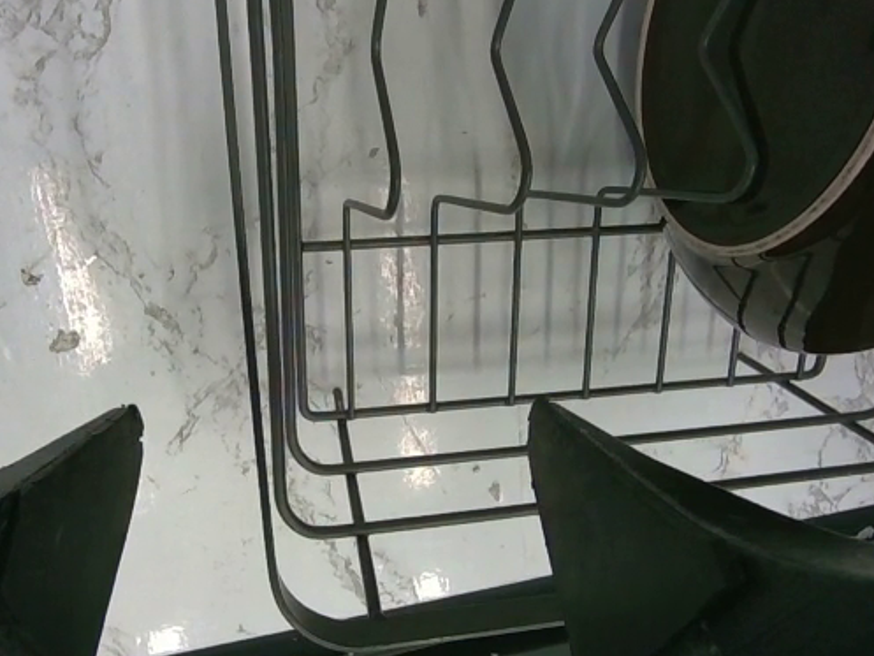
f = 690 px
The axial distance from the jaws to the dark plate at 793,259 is four centimetres.
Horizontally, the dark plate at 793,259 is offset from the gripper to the right.
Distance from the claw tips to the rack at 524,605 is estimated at seven centimetres.
